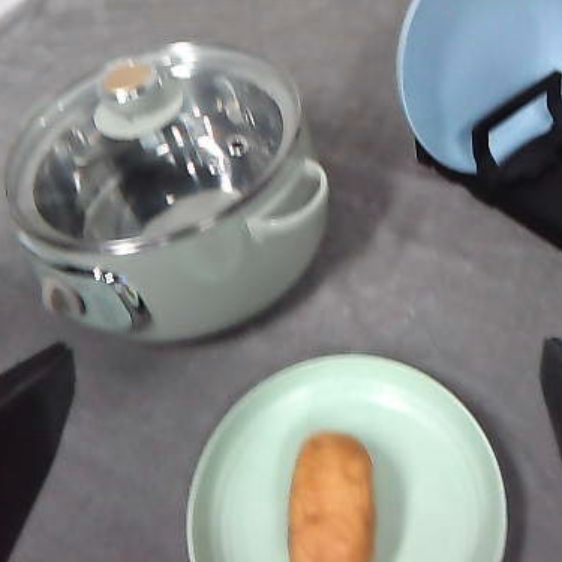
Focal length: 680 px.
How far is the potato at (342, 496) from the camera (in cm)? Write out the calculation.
Actual size ≈ 5.1 cm
Edges: (289, 496), (373, 496)
Size in pixels = 373 - 289 = 84 px
Distance = focal length × actual size / size in pixels = 680 × 5.1 / 84 = 41.3 cm
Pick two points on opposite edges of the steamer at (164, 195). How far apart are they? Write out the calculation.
Actual size ≈ 22.6 cm
Edges: (22, 245), (311, 145)
Size in pixels = √((311 - 22)² + (245 - 145)²) = 306 px
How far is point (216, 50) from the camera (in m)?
0.596
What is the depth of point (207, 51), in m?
0.598
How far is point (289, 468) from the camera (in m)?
0.467
